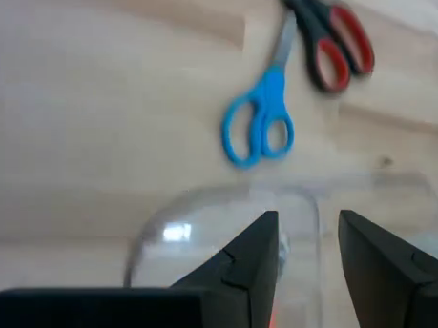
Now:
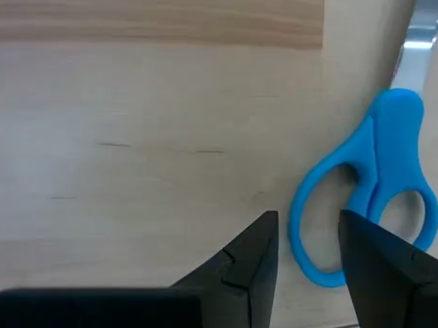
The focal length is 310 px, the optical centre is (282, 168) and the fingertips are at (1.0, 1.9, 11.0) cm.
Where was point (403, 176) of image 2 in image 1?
[277, 110]
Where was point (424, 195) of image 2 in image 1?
[287, 122]
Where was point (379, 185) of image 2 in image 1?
[266, 114]
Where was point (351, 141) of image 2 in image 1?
[254, 89]
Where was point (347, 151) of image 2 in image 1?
[252, 93]
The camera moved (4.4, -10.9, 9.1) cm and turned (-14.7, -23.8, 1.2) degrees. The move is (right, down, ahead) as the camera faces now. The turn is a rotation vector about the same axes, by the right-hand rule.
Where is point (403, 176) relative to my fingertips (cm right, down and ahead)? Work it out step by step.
Match in image 1: (277, 110)
Lens distortion: small
With the camera's turn undone = (277, 110) rotated by (14.7, 23.8, -1.2) degrees = (417, 9)
Disparity in y = 9 − 176 = -167 px
Pixels from centre = 9 − 168 = -159 px
Depth = (focal length × move down − pixels from centre × move ahead) ÷ disparity = (310 × (-10.9) − (-159) × 9.1) ÷ (-167) = (-3379 − (-1446.9)) ÷ (-167) = -1932.1 ÷ (-167) = 11.6 cm
Right of the camera = (x − centre x) × depth ÷ focal length = (403 − 282) × 11.6 ÷ 310 = 4.5 cm
Down from the camera = (y − centre y) × depth ÷ focal length = (176 − 168) × 11.6 ÷ 310 = 0.3 cm
Offset = (right, down, depth) − fingertips = (4.5, 0.3, 11.6) − (1.0, 1.9, 11.0) = (3.5, -1.6, 0.6) cm
Between the fingers? maybe
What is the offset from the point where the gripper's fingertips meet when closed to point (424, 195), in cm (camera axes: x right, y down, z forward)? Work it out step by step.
Match in image 1: (287, 122)
Lens distortion: small
With the camera's turn undone = (287, 122) rotated by (14.7, 23.8, -1.2) degrees = (430, 23)
Disparity in y = 23 − 195 = -172 px
Pixels from centre = 23 − 168 = -145 px
Depth = (focal length × move down − pixels from centre × move ahead) ÷ disparity = (310 × (-10.9) − (-145) × 9.1) ÷ (-172) = (-3379 − (-1319.5)) ÷ (-172) = -2059.5 ÷ (-172) = 12.0 cm
Right of the camera = (x − centre x) × depth ÷ focal length = (424 − 282) × 12.0 ÷ 310 = 5.5 cm
Down from the camera = (y − centre y) × depth ÷ focal length = (195 − 168) × 12.0 ÷ 310 = 1.0 cm
Offset = (right, down, depth) − fingertips = (5.5, 1.0, 12.0) − (1.0, 1.9, 11.0) = (4.5, -0.9, 1.0) cm
Between the fingers? maybe
